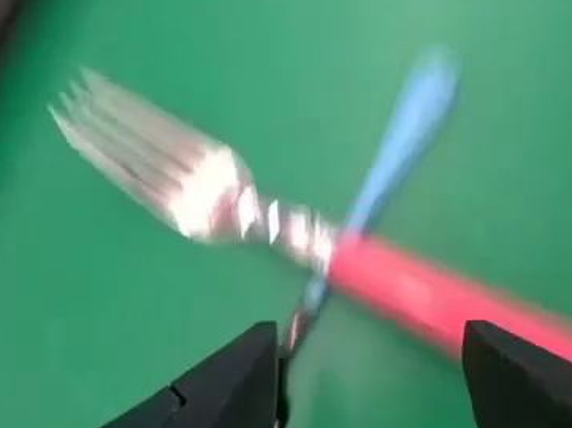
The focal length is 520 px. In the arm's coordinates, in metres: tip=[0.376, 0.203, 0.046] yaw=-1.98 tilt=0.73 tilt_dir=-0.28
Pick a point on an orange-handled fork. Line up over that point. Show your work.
Orange-handled fork: pixel (181, 171)
Where the gripper would land: (376, 376)
Offset right in the image ≈ -0.064 m
Offset up in the image ≈ 0.069 m
Image right, in the arm's axes = (cos(yaw), sin(yaw)) = (cos(-1.98), sin(-1.98)) = (-0.398, -0.917)
Image up, in the arm's axes = (-sin(yaw), cos(yaw)) = (0.917, -0.398)
Move = offset right * image right + offset up * image up = -0.064 * (-0.398, -0.917) + 0.069 * (0.917, -0.398) = (0.089, 0.031) m
Target = tip + move = (0.376, 0.203) + (0.089, 0.031) = (0.465, 0.234) m
Length of the move = sqrt(0.089^2 + 0.031^2) = 0.094 m
Lined up to begin with (within 0.02 m)? 0.094 >= 0.02, so no
